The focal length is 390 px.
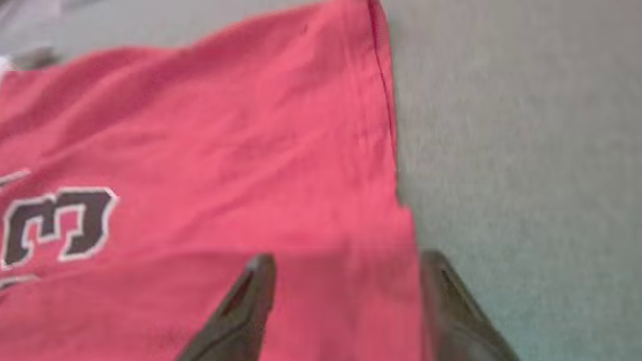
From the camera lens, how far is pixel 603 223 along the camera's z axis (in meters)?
0.13

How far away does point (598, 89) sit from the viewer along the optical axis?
0.16 m

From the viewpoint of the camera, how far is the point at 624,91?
0.512ft

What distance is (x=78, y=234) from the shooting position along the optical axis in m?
0.20

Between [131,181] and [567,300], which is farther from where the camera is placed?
[131,181]

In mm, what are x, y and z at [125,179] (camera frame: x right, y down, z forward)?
(-103, 0, 210)

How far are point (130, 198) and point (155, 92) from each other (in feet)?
0.23

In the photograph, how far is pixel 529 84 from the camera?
169 millimetres

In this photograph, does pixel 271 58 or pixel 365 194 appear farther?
pixel 271 58

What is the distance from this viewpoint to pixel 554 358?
11.6 centimetres

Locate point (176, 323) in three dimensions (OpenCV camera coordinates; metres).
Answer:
(-0.058, 0.057, 0.151)

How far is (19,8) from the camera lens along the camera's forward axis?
1469 millimetres

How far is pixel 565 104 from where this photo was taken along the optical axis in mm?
160

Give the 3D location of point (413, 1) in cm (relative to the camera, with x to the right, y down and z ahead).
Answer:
(5.0, -9.5, 21.7)

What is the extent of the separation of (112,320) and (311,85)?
14.5cm

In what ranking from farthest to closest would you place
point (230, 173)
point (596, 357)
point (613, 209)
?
point (230, 173) → point (613, 209) → point (596, 357)

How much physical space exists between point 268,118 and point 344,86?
0.04 meters

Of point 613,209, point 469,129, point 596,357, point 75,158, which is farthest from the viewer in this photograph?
point 75,158

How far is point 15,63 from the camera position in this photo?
0.31m

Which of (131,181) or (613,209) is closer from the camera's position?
(613,209)

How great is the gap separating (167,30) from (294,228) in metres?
0.18

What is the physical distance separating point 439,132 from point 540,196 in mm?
49

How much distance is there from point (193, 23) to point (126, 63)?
4.8cm
